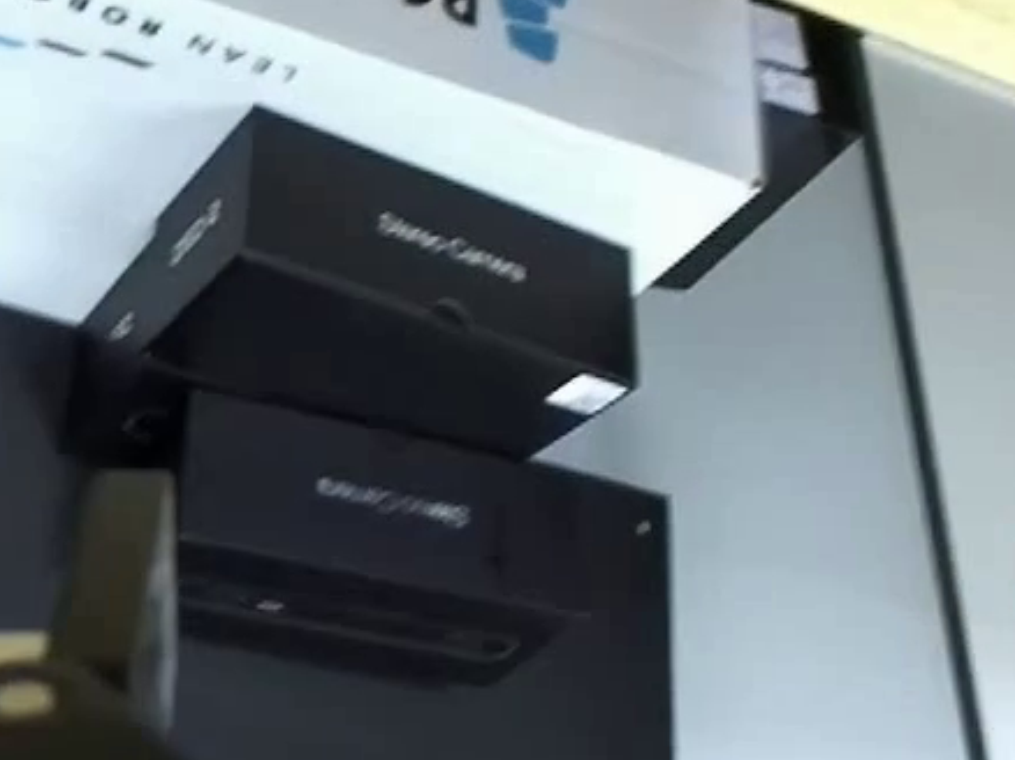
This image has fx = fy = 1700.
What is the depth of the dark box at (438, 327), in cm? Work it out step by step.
True span ≈ 21.8 cm
Edge pixels: (161, 220), (617, 396)
Apparent span = √((617 − 161)² + (396 − 220)²) = 489 px
Depth = focal length × true span / apparent span = 1700 × 21.8 / 489 = 75.8 cm
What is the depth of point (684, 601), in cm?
102.6
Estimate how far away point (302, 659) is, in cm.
85.1
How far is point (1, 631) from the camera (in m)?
0.791
